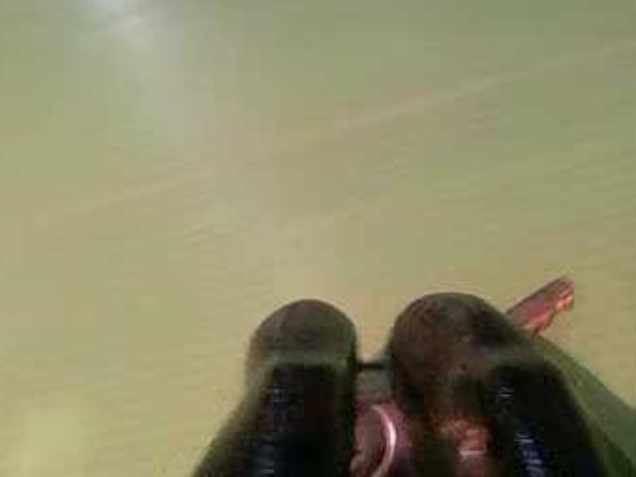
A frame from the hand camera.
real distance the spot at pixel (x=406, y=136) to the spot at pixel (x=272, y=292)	35 millimeters
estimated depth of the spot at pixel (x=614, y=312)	98 millimeters
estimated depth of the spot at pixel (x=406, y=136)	128 millimeters
